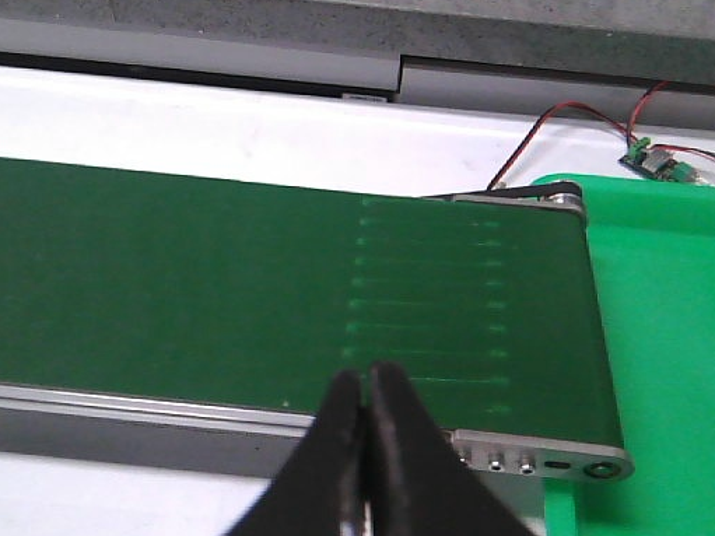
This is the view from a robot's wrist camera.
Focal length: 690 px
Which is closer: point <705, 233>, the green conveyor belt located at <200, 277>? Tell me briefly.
It's the green conveyor belt located at <200, 277>.
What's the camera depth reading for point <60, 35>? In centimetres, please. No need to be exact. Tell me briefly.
The depth is 56 cm.
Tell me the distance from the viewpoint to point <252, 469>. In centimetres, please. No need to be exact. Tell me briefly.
It's roughly 36 cm from the lens.
